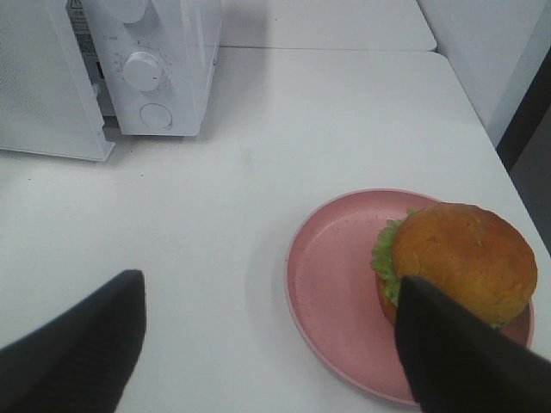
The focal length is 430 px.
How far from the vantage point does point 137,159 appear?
19.81 inches

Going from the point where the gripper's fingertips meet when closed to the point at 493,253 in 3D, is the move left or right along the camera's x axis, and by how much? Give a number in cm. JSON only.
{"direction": "right", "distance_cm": 14.5}

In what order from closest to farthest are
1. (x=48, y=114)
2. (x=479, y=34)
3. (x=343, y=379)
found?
(x=343, y=379) < (x=48, y=114) < (x=479, y=34)

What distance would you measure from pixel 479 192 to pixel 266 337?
0.285m

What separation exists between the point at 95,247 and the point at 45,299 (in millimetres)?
62

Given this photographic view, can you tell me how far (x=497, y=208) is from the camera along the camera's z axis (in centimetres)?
46.0

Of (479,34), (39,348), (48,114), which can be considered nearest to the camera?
(39,348)

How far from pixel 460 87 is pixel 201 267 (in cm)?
44.6

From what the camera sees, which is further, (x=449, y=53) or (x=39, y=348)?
(x=449, y=53)

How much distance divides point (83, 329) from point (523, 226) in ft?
1.520

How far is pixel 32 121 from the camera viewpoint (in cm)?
46.2

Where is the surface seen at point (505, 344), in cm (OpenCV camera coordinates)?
(4.5, 3.0, 8.5)

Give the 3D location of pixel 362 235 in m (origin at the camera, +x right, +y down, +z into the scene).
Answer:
(0.085, 0.044, 0.425)

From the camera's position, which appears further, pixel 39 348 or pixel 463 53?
pixel 463 53

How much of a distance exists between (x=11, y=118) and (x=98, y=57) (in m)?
0.124

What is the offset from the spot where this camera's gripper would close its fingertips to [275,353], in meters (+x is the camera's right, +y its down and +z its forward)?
(-0.006, 0.093, 0.236)

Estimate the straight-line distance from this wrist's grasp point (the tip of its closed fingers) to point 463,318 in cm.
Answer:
4.3

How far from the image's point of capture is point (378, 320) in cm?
36.7

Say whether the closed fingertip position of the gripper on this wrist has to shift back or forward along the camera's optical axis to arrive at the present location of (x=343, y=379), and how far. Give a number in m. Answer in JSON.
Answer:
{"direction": "forward", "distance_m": 0.220}

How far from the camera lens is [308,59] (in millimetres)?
657

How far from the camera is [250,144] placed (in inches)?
20.67

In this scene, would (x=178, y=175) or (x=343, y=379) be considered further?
(x=178, y=175)

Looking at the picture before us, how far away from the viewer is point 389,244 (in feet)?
1.179

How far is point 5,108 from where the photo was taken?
1.495 ft

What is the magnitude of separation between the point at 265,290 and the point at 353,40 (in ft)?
1.553

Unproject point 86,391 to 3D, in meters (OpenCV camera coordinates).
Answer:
(-0.038, 0.040, 0.087)

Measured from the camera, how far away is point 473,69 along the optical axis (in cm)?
59.4
